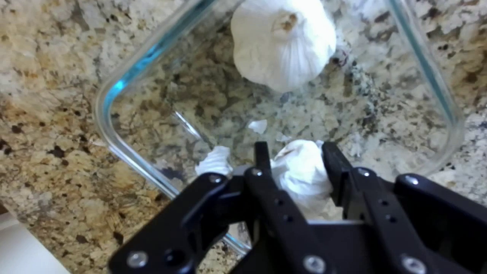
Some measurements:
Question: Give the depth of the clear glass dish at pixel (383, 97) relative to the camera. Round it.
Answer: 22 centimeters

